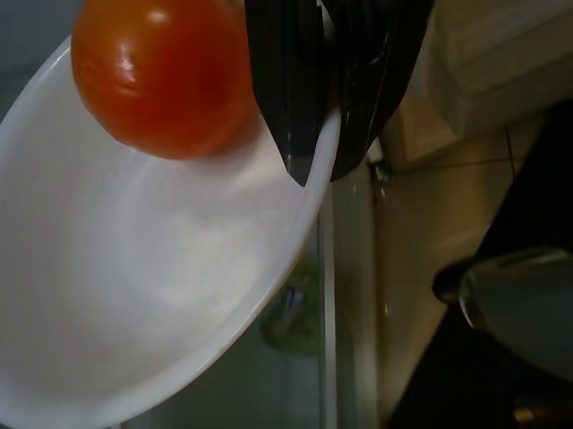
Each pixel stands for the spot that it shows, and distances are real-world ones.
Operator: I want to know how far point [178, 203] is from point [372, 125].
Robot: 9.5cm
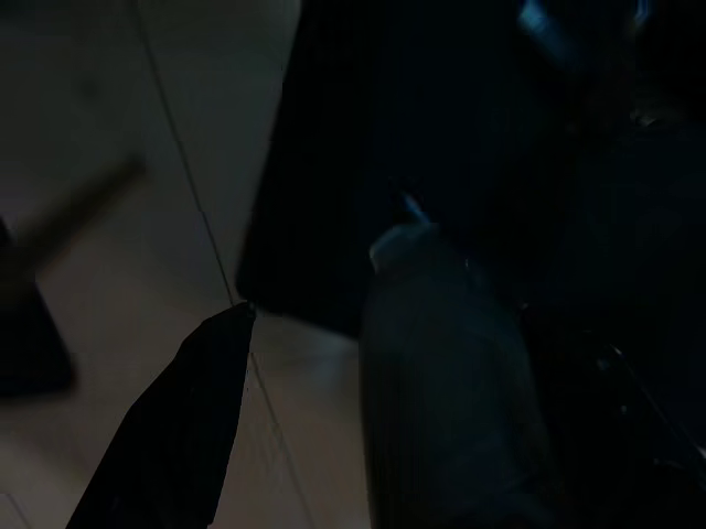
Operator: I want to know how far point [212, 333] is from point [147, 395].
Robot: 1.8cm
